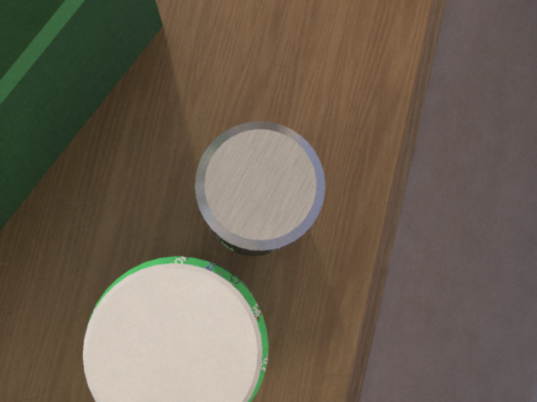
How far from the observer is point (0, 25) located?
0.44m

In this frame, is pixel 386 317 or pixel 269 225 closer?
pixel 269 225

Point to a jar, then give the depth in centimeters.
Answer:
[175,336], 30.0 centimeters

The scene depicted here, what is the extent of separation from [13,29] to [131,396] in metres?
0.25

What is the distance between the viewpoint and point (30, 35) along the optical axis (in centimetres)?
44.2

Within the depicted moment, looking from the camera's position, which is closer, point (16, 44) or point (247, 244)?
point (247, 244)

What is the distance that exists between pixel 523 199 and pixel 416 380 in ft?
1.12

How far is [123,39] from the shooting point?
40.3 centimetres

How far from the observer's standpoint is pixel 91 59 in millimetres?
380

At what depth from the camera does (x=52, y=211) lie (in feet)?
1.43

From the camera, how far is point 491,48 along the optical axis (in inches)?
40.49

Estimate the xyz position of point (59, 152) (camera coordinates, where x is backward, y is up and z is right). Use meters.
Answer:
(-0.434, 0.028, -0.118)

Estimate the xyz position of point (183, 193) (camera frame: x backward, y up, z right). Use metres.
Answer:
(-0.440, 0.005, -0.049)

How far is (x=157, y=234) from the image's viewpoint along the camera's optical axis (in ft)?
1.44

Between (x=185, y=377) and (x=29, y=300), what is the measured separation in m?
0.17

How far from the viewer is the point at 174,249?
437mm

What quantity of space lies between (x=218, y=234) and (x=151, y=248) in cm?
13.7

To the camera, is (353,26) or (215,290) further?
(353,26)
